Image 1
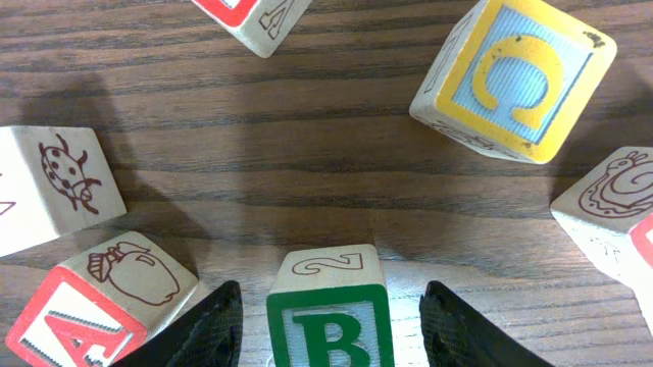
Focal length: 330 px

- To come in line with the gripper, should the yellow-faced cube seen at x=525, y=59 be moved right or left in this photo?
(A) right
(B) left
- B
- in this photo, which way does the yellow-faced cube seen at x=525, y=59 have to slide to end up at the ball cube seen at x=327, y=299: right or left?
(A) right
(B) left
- B
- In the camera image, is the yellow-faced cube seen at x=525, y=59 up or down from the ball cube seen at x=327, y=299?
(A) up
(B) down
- A
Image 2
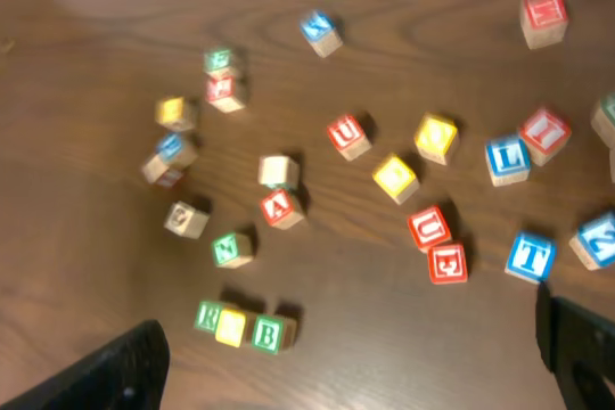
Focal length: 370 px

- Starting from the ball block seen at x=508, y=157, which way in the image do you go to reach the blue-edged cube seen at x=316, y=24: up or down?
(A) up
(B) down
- A
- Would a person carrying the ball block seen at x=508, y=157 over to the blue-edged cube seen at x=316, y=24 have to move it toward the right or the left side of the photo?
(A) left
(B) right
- A
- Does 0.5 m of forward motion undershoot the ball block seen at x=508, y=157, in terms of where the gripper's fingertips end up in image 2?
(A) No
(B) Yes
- A
